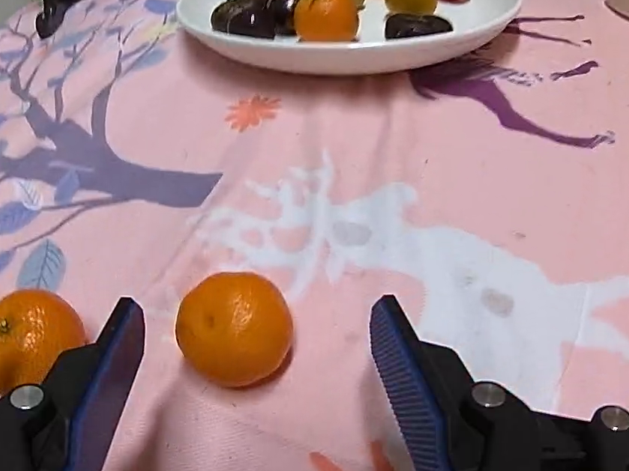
(1) In this picture, how far from the camera is the pink patterned cloth near (597, 204)?
Solution: 6.6 inches
(2) Edge to edge, how wide is the orange near (235, 320)?
Solution: 1.5 inches
(3) I want the one farther from the camera, the white plate near (493, 1) or the orange near (235, 320).
Solution: the white plate
